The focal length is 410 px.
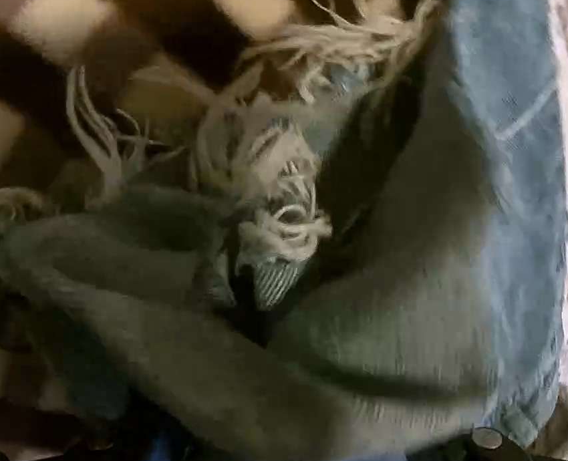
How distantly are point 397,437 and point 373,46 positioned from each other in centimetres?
9.9

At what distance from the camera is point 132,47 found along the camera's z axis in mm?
78

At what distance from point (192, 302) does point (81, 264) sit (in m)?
0.026

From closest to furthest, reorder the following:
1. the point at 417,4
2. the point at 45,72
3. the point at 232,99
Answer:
the point at 45,72 → the point at 232,99 → the point at 417,4

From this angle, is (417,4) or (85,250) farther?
(417,4)

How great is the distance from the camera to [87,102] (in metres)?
0.077

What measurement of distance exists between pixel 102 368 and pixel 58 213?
37mm

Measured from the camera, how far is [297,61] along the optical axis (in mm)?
97

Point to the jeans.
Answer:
[421,278]

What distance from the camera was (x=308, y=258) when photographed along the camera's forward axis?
0.104m

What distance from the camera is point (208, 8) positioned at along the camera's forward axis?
0.085 m

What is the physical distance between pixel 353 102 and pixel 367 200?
27mm

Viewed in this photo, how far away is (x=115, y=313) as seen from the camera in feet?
0.258

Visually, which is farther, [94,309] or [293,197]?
[293,197]

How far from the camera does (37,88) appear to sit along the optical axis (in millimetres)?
70

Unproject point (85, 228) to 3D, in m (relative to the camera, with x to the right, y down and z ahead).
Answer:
(-0.042, -0.001, 0.079)

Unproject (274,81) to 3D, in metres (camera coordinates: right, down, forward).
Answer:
(-0.002, -0.037, 0.096)

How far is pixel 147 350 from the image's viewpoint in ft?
0.262
